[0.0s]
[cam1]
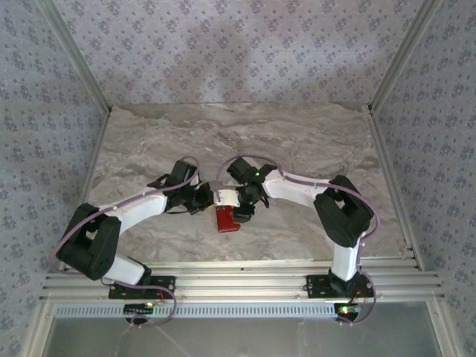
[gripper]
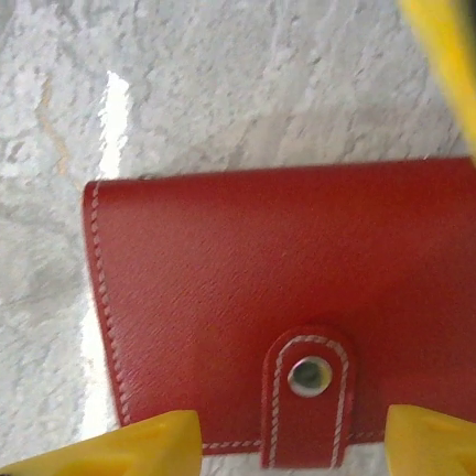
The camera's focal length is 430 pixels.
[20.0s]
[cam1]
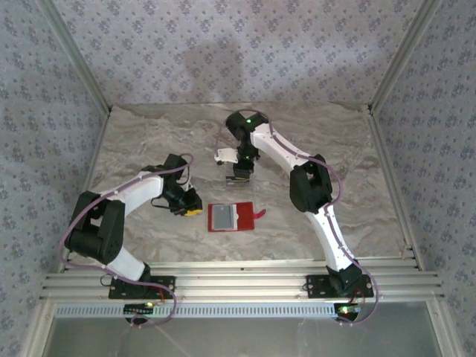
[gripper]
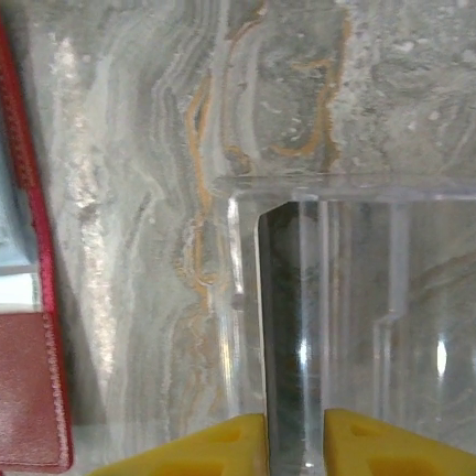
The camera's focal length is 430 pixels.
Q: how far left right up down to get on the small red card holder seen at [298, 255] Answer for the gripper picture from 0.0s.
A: 0.1 cm to the right, 3.0 cm up.
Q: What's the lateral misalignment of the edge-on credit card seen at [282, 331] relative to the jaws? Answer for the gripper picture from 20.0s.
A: 0.3 cm to the left.
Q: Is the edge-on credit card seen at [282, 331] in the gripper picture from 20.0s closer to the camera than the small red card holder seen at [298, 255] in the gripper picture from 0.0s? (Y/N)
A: N.
